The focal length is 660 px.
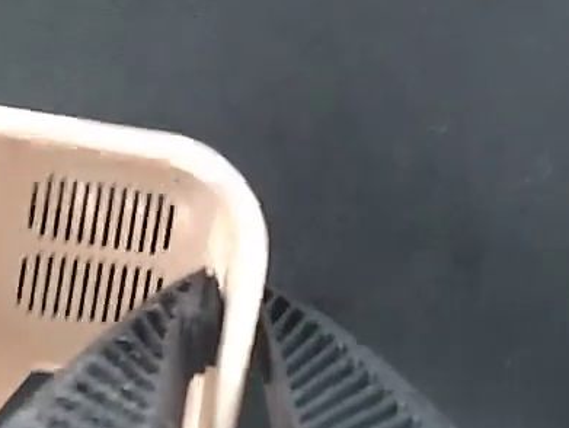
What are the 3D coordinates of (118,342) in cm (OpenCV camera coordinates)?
(-2.7, 2.1, 10.9)

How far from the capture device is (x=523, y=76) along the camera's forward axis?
10.84 inches

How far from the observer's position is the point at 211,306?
0.123m

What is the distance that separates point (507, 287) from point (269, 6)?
0.151m

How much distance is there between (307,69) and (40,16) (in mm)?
116

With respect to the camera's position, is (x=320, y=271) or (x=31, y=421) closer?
(x=31, y=421)

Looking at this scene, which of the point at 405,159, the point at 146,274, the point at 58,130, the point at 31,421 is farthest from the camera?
the point at 405,159

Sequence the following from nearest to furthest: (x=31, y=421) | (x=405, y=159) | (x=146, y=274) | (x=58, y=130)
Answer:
1. (x=31, y=421)
2. (x=58, y=130)
3. (x=146, y=274)
4. (x=405, y=159)

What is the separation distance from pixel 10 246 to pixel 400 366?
0.464ft

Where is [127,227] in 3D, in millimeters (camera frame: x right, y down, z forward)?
(-51, 5, 216)

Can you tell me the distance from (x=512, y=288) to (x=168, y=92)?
0.513ft

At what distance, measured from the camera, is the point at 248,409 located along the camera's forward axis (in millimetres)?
236

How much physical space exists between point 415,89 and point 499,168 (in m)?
0.047

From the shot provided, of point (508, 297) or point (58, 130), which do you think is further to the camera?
point (508, 297)

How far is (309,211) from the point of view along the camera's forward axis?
0.258 metres

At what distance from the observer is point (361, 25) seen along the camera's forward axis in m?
0.281

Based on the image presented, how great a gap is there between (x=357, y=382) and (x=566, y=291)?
0.581 feet

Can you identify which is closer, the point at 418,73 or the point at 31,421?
the point at 31,421

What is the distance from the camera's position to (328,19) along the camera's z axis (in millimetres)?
281

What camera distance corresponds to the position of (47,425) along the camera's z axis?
91 mm

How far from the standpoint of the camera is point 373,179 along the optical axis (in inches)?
10.31

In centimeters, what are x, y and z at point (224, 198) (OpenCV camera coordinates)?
(-1.1, -0.3, 12.0)

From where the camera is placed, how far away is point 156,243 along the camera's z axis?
0.218m
